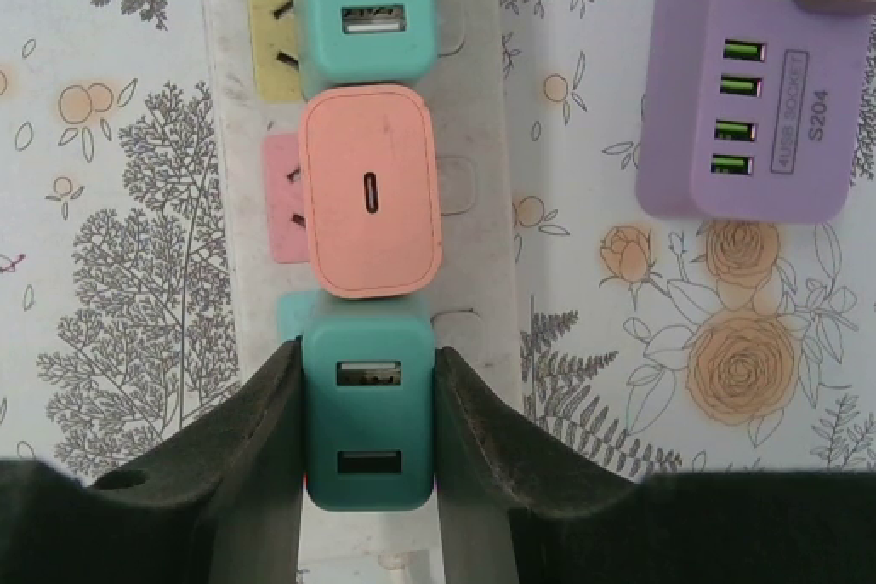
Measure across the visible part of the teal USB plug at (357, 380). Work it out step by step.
True size ≈ 4.1 cm
Edge pixels: (357, 302), (357, 509)
Size in pixels = 509 − 302 = 207 px
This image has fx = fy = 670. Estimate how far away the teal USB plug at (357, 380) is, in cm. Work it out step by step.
Distance = focal length × true size / size in pixels = 670 × 4.1 / 207 = 13.3 cm
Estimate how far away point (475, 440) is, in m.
0.09
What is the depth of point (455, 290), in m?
0.18
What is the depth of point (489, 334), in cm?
18.5
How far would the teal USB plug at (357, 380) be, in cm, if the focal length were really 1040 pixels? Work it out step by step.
Distance = focal length × true size / size in pixels = 1040 × 4.1 / 207 = 20.6 cm
